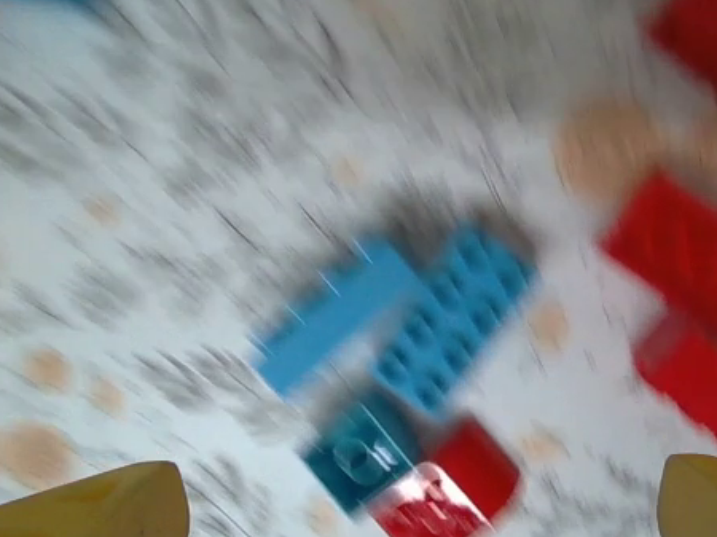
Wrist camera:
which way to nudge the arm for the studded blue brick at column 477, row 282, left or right Pretty sure it's right.
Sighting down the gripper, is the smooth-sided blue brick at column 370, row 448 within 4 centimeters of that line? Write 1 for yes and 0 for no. 0
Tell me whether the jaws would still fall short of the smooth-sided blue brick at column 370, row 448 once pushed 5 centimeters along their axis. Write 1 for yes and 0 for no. 1
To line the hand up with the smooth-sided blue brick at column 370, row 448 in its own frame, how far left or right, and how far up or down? Go 16 millimeters to the left and 85 millimeters down.
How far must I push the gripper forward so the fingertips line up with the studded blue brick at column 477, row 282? The studded blue brick at column 477, row 282 is 117 millimeters ahead.
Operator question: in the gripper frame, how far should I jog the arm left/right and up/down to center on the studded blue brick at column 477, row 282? Aligning the claw with the studded blue brick at column 477, row 282 in the gripper's own frame takes 20 millimeters to the right and 28 millimeters down.
